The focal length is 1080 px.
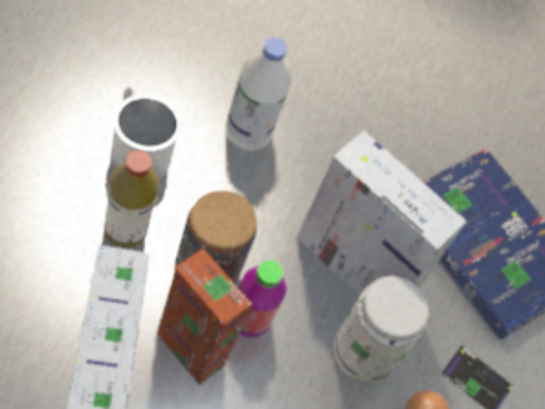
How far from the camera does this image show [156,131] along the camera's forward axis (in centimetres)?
149.6

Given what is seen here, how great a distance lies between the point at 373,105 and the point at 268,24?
0.677 feet

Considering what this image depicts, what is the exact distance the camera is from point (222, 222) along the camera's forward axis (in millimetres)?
1301

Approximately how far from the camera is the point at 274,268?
1.290 m

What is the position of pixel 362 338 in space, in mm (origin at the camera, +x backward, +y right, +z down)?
(-1298, 108, 160)

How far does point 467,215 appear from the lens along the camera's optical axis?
1.513 metres

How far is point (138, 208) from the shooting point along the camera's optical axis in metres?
1.326

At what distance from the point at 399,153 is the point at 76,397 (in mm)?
718

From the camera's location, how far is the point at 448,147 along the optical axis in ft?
5.261

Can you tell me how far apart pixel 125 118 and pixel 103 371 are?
0.506m

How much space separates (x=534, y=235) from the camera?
1519mm

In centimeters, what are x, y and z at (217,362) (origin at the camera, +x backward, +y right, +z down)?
(-130.7, -6.6, 18.9)

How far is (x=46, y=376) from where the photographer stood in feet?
4.280

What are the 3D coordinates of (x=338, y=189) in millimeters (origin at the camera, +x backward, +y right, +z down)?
(-1333, 82, -18)

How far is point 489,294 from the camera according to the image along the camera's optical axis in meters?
1.454
